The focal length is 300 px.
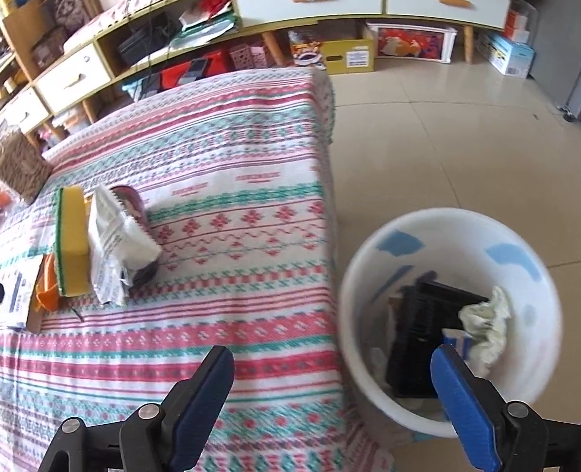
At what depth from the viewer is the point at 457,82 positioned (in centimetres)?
87.1

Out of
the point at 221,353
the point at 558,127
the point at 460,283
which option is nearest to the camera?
the point at 221,353

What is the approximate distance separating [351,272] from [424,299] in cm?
8.6

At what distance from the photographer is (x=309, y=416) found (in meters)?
0.169

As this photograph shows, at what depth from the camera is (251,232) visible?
0.252 m

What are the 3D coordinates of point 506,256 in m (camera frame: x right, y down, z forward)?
(0.195, 0.014, 0.226)

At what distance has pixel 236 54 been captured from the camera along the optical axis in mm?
1018

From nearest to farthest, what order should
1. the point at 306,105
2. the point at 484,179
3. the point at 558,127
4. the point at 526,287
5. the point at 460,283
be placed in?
the point at 526,287 < the point at 460,283 < the point at 306,105 < the point at 484,179 < the point at 558,127

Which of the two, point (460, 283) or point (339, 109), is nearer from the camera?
point (460, 283)

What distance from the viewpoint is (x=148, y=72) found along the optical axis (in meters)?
0.967

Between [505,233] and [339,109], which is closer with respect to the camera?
[505,233]

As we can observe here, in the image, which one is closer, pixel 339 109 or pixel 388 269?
pixel 388 269

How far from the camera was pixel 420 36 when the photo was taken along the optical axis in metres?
0.889

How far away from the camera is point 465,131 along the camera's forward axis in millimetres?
723

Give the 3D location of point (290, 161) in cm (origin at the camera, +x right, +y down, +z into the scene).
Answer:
(-0.1, -7.4, 29.5)

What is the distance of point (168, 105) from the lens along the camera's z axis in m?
0.403

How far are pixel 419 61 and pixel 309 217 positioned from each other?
1089 millimetres

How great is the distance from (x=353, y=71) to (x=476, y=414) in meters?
1.096

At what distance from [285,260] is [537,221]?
658mm

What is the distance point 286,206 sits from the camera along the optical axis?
0.263 metres

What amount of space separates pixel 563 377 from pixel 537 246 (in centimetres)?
29.8

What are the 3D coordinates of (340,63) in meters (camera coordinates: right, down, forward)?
(0.148, -0.599, 0.916)

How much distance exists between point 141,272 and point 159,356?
7.3 cm
